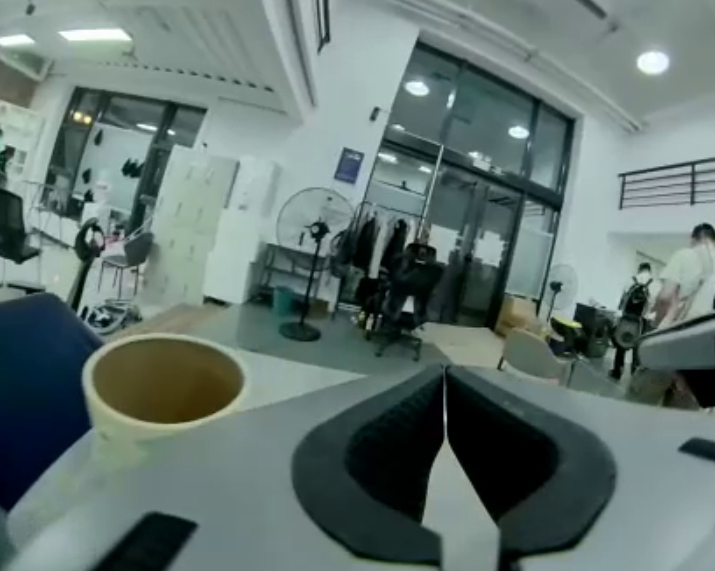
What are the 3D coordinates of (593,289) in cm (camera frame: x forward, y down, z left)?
(376.5, 26.2, -438.9)

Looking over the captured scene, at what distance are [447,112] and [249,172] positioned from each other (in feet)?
10.202

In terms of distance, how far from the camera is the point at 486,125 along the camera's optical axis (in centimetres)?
359.5

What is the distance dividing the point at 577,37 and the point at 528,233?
12.416 feet

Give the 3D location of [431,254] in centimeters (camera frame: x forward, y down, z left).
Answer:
(242.9, -28.4, -69.5)

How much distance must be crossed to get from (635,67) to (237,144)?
6818 mm

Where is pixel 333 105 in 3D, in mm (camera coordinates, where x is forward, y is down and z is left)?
(3215, -2412, 456)

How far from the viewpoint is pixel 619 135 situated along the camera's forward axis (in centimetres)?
318.6

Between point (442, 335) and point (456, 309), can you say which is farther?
point (456, 309)

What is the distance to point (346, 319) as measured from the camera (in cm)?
350.6

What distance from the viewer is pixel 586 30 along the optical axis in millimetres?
1945

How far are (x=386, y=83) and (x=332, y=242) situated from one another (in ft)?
8.002

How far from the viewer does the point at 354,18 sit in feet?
9.603

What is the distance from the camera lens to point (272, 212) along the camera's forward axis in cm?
345.8

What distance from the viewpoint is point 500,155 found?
3692mm

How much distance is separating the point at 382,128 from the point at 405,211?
1.233 metres

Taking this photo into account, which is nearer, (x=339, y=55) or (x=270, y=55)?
(x=270, y=55)

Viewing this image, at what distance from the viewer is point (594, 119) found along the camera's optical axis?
3.148 meters

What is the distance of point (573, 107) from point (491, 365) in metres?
4.943

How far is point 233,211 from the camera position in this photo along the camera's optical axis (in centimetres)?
298.6

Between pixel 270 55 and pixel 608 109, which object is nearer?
pixel 270 55
